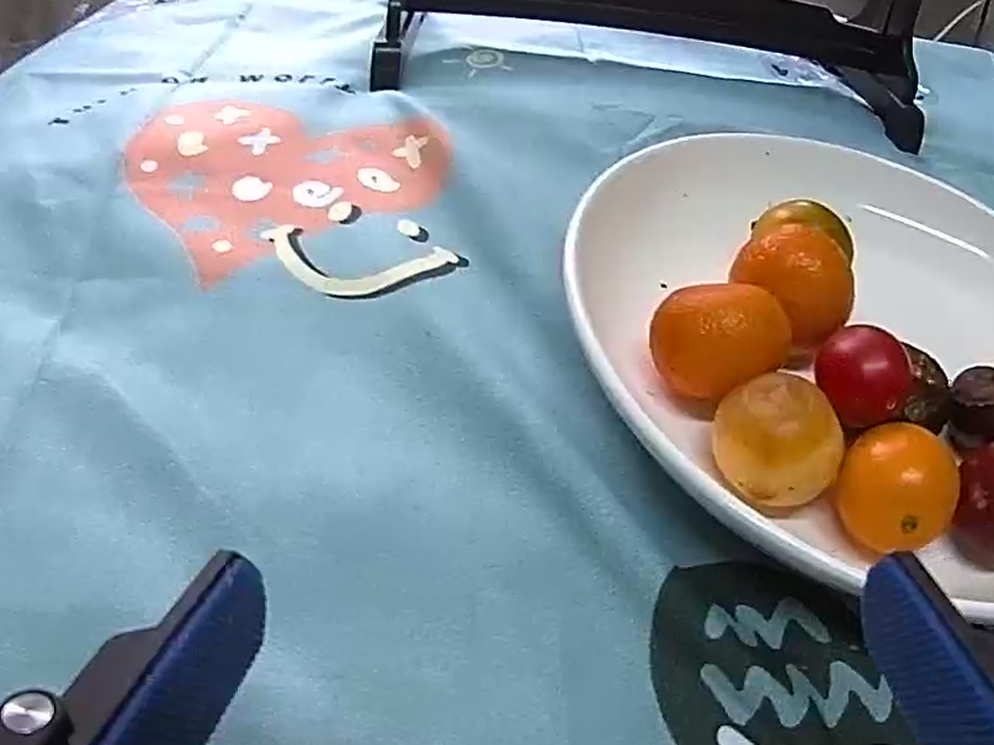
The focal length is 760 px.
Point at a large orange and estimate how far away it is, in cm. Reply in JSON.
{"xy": [715, 335], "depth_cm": 22.0}
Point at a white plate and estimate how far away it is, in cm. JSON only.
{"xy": [946, 275], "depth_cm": 32.8}
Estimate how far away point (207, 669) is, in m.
0.089
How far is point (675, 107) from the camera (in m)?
0.425
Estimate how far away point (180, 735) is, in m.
0.079
